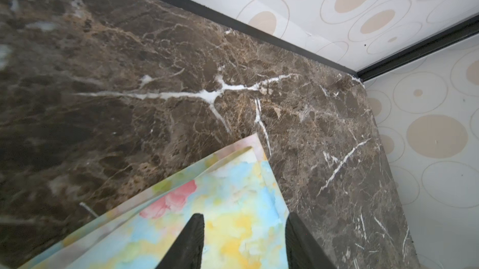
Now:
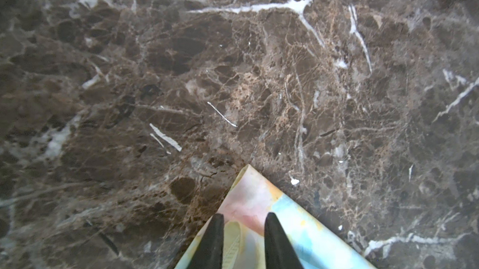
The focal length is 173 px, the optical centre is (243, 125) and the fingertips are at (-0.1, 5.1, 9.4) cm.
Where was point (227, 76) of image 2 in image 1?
[116, 168]
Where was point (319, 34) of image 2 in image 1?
[227, 123]
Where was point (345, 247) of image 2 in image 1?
out of view
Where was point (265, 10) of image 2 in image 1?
[175, 98]
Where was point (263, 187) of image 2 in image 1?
out of view
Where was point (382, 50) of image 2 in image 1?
[280, 137]
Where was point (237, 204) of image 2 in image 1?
out of view
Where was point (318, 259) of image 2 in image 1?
out of view
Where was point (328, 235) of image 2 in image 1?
out of view
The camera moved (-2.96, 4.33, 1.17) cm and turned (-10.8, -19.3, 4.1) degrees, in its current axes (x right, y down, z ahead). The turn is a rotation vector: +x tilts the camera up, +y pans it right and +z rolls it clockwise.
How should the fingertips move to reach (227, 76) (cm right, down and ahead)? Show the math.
Same point in image 1: (116, 168)
Lens distortion: small, but non-square pixels can throw off triangulation
Depth ≈ 13.6 cm
Right of the camera ≈ -1.3 cm
Down from the camera ≈ -3.6 cm
Offset = (right, down, depth) - fingertips = (-1.3, -3.6, 13.6) - (-0.1, 5.1, 9.4) = (-1.2, -8.7, 4.2) cm
Would the fingertips close on that exact spot? no
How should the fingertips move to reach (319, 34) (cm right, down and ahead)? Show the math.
Same point in image 1: (227, 123)
Lens distortion: small, but non-square pixels can throw off triangulation
Depth ≈ 16.6 cm
Right of the camera ≈ 7.3 cm
Down from the camera ≈ -8.2 cm
Offset = (right, down, depth) - fingertips = (7.3, -8.2, 16.6) - (-0.1, 5.1, 9.4) = (7.4, -13.3, 7.2) cm
Would the fingertips close on that exact spot? no
